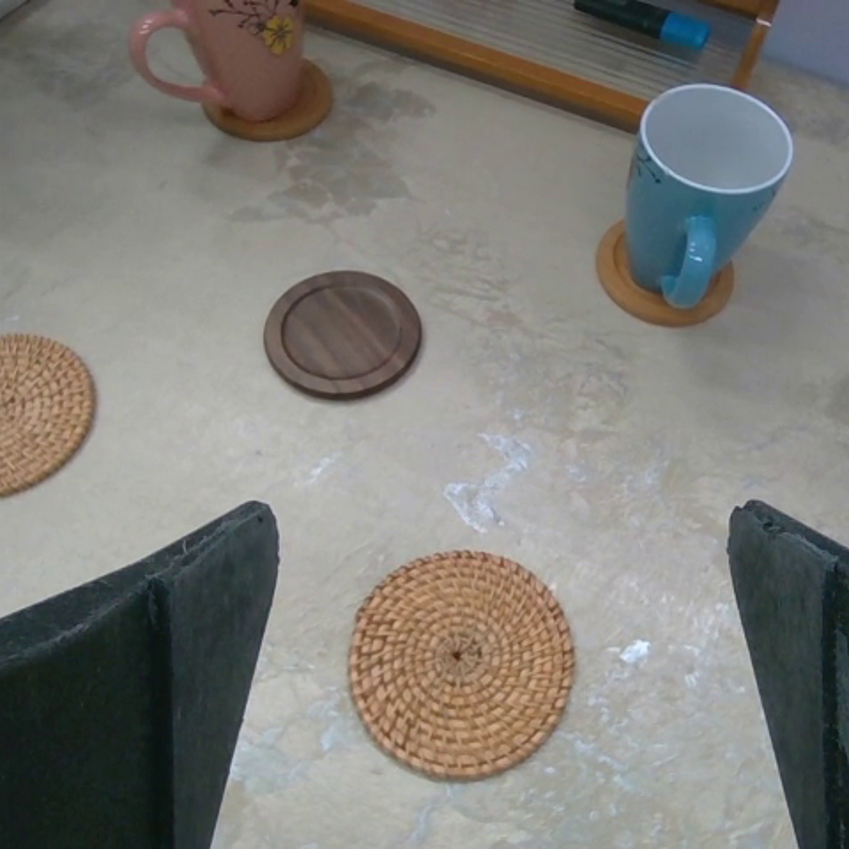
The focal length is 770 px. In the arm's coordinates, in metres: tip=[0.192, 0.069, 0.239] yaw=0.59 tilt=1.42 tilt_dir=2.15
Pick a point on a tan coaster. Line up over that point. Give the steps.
Tan coaster: at (462, 650)
Spot straight below the gripper: (476, 723)
Offset right in the picture ≈ -0.007 m
Offset up in the picture ≈ 0.034 m
Picture right, in the arm's axes = (cos(yaw), sin(yaw)) = (cos(0.59), sin(0.59)) = (0.831, 0.556)
Picture up, in the arm's axes = (-sin(yaw), cos(yaw)) = (-0.556, 0.831)
Move = offset right × picture right + offset up × picture up = -0.007 × (0.831, 0.556) + 0.034 × (-0.556, 0.831) = (-0.025, 0.024) m
New position = tip + move = (0.192, 0.069) + (-0.025, 0.024) = (0.167, 0.093) m
Length of the move = √((-0.025)² + 0.024²) = 0.035 m
Lined up before the move (within 0.02 m)? 0.035 ≥ 0.02, so no
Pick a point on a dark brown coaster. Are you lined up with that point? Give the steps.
Dark brown coaster: at (344, 331)
Spot straight below the gripper: (476, 723)
Offset right in the picture ≈ -0.083 m
Offset up in the picture ≈ 0.214 m
Picture right, in the arm's axes = (cos(yaw), sin(yaw)) = (cos(0.59), sin(0.59)) = (0.831, 0.556)
Picture up, in the arm's axes = (-sin(yaw), cos(yaw)) = (-0.556, 0.831)
Move = offset right × picture right + offset up × picture up = -0.083 × (0.831, 0.556) + 0.214 × (-0.556, 0.831) = (-0.188, 0.132) m
New position = tip + move = (0.192, 0.069) + (-0.188, 0.132) = (0.004, 0.201) m
Length of the move = √((-0.188)² + 0.132²) = 0.230 m
Lined up (within 0.02 m)? 0.230 ≥ 0.02, so no
